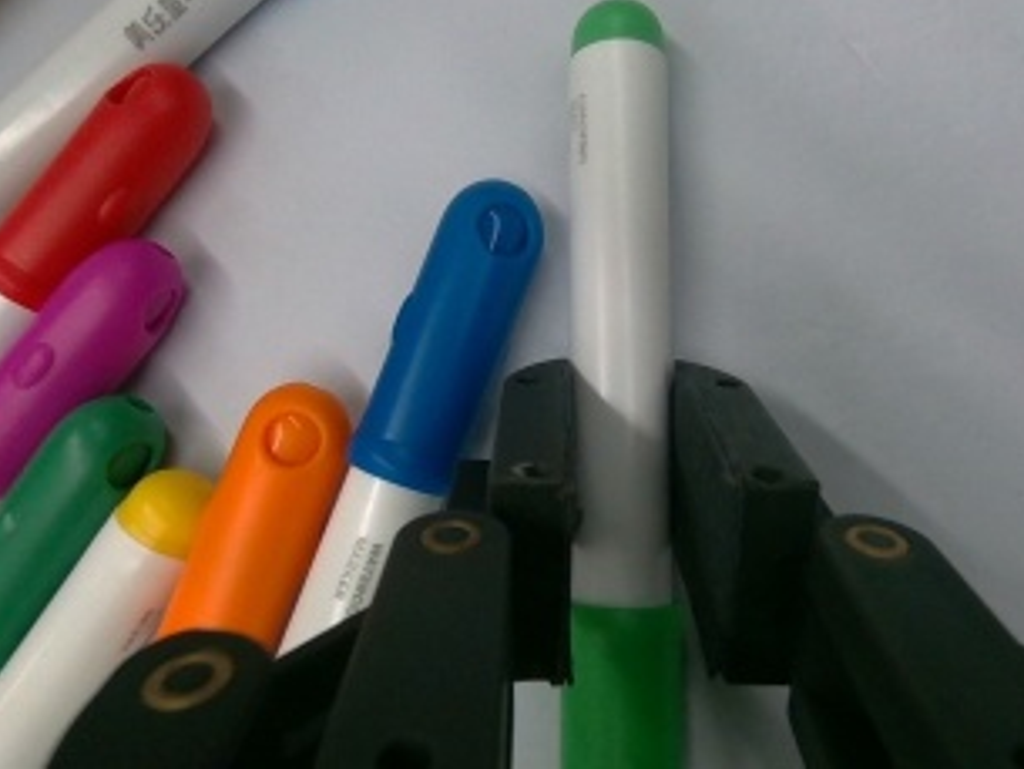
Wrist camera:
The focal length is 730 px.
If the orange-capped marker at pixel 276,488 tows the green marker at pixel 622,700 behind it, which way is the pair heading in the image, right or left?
left

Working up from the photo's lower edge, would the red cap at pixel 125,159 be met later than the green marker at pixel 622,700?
yes

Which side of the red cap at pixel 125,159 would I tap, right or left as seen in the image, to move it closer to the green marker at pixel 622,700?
left

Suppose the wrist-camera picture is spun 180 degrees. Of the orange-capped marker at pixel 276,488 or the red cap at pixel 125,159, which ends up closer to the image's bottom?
the red cap

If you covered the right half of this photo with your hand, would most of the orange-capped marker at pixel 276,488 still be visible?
yes

